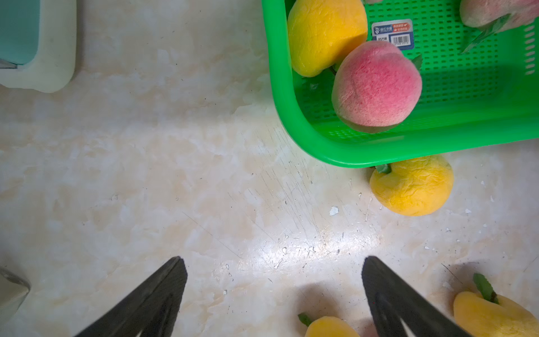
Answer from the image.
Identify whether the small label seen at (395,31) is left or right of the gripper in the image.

right

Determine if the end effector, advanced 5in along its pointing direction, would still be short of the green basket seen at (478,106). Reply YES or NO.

YES.

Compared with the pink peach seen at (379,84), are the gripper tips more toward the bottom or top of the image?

Bottom.

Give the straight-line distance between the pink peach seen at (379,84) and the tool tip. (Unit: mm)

143

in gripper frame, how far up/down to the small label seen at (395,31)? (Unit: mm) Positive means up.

119

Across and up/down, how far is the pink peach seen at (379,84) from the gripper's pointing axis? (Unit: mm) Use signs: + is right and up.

(82, 73)

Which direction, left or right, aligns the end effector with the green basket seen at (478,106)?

right

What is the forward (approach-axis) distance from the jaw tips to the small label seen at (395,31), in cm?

21.3

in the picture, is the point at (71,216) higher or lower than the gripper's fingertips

Higher.

